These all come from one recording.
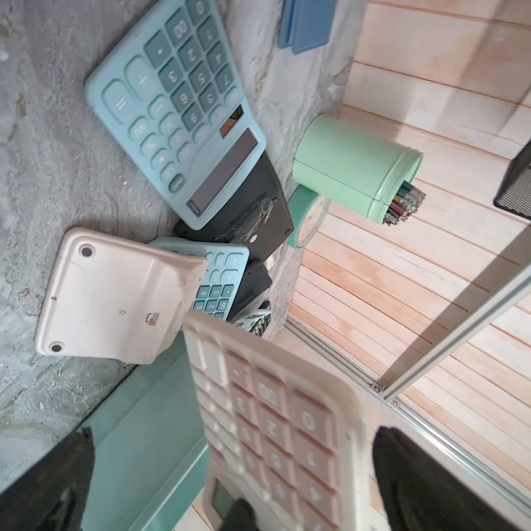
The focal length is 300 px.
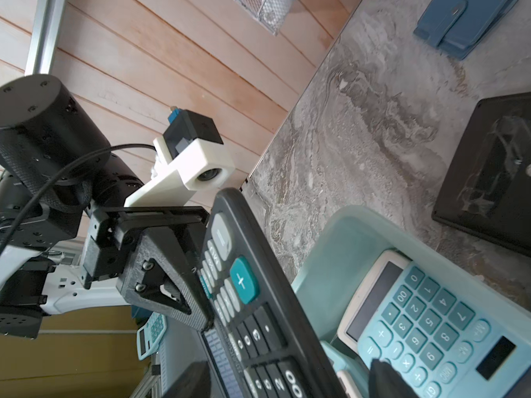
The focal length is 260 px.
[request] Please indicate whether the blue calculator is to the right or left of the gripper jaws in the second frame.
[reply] right
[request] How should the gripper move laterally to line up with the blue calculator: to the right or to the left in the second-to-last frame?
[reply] left
